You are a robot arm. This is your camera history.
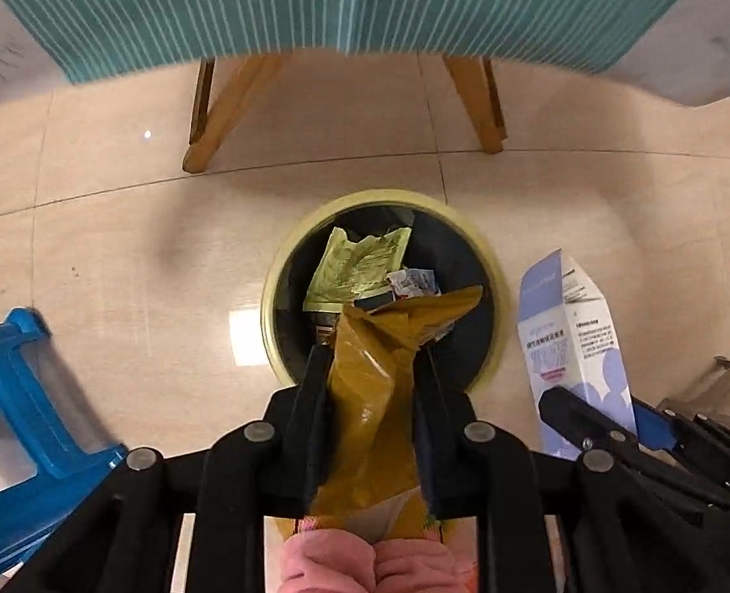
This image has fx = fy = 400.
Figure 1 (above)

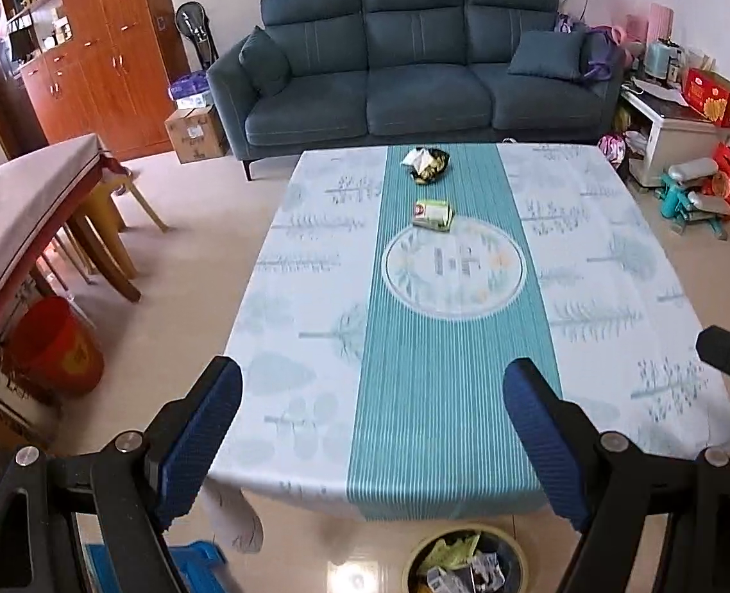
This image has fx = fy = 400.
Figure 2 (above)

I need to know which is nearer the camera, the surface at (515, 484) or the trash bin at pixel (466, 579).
the surface at (515, 484)
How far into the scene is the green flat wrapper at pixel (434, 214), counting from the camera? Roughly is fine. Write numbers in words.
seventy-two centimetres
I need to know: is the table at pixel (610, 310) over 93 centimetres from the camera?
no
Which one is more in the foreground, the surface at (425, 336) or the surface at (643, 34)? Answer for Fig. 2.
the surface at (425, 336)
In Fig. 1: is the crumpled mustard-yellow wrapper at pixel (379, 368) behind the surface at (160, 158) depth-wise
no
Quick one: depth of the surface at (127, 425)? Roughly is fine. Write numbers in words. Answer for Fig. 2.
one hundred thirty-seven centimetres
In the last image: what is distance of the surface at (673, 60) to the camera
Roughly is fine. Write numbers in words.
one hundred sixty-three centimetres
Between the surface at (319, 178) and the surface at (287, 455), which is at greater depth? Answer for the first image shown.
the surface at (319, 178)
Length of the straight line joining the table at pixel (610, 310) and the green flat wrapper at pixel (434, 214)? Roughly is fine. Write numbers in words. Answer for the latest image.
thirty-seven centimetres
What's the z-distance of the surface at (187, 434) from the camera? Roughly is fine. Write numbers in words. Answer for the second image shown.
nine centimetres
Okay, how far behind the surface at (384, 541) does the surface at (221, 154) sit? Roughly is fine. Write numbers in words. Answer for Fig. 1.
thirteen centimetres
